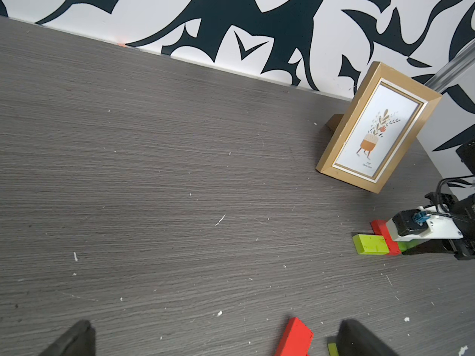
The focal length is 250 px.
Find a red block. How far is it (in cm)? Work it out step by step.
Location: (292, 350)
Endpoints: (279, 344), (306, 355)
Size in pixels = √((306 - 279)² + (355 - 344)²) = 29 px
Actual size ≈ 3.5 cm
Distance from the camera = focal length × actual size / size in pixels = 250 × 3.5 / 29 = 30.2 cm
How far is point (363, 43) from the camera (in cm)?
62.4
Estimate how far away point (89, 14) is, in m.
0.463
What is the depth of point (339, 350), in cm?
10.1
